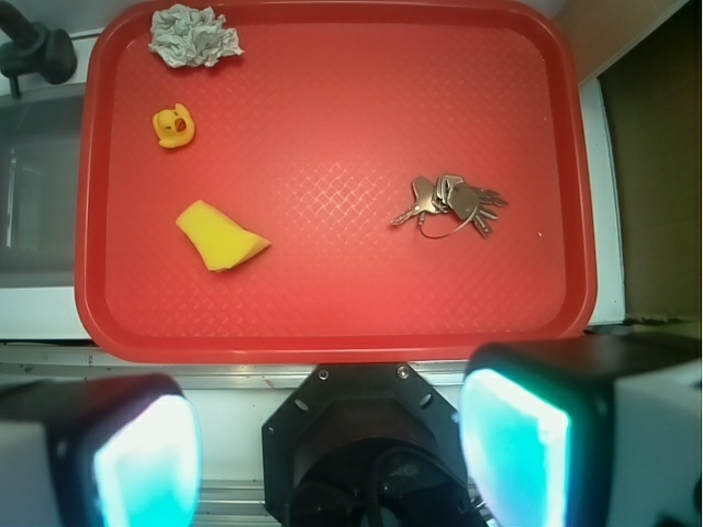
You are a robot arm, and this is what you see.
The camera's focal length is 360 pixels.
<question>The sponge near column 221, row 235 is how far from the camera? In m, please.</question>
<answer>0.262 m or so.</answer>
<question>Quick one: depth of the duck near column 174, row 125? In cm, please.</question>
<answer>27.2 cm.</answer>
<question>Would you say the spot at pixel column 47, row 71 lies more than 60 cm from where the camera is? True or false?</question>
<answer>False.</answer>
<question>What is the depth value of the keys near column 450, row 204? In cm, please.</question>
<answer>The keys near column 450, row 204 sits about 28.3 cm away.</answer>
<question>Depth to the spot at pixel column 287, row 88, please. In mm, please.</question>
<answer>293 mm from the camera.</answer>
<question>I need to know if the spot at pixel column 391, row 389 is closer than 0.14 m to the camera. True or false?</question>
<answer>False.</answer>
